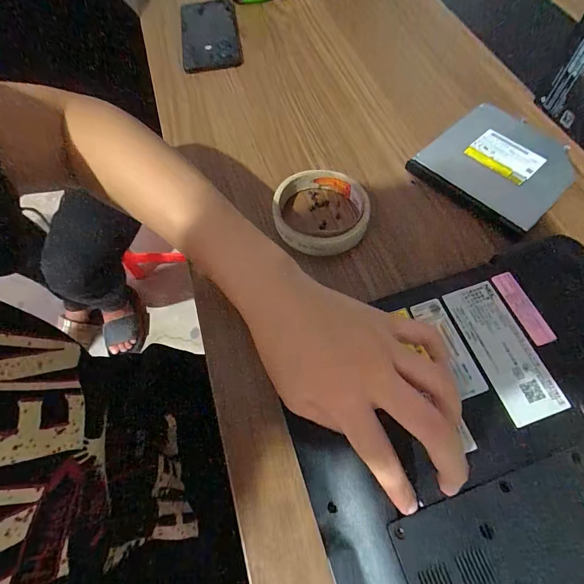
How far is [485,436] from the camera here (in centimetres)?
21.1

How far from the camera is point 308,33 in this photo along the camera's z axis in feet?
1.868

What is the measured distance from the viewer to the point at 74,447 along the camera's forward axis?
218 mm

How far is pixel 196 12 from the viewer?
546 millimetres

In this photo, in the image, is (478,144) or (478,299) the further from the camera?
(478,144)

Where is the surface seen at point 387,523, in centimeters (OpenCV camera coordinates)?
(5.5, 13.1, 19.6)

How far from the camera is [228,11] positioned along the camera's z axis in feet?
1.794

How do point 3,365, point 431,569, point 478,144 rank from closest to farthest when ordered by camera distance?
point 431,569
point 3,365
point 478,144

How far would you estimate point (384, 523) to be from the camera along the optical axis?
0.196 metres

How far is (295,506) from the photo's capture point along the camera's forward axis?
231 millimetres

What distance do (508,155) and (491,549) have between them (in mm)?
333

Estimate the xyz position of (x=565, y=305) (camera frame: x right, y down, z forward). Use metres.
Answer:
(0.197, 0.010, 0.241)

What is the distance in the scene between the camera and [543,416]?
0.213m

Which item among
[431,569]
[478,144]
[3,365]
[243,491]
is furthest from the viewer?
[478,144]

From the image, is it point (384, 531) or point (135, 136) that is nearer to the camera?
point (384, 531)

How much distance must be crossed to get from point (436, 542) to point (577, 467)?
95 mm

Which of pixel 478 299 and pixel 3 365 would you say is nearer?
pixel 3 365

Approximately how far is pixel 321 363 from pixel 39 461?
0.166m

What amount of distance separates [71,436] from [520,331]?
0.301 meters

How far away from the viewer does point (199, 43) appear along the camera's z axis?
62.6 cm

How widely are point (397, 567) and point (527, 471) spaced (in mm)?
93

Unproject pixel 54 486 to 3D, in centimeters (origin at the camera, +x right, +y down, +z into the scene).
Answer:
(-13.4, 11.1, 20.6)

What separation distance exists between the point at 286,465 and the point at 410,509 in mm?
84
